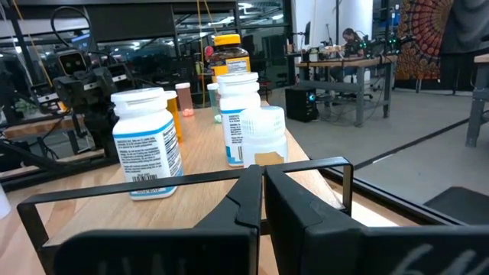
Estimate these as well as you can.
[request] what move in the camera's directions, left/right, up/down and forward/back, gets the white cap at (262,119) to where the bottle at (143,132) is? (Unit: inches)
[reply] 3.8 inches left, 0.4 inches down, 0.6 inches forward.
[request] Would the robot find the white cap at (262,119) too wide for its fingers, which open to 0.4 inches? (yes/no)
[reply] Yes.
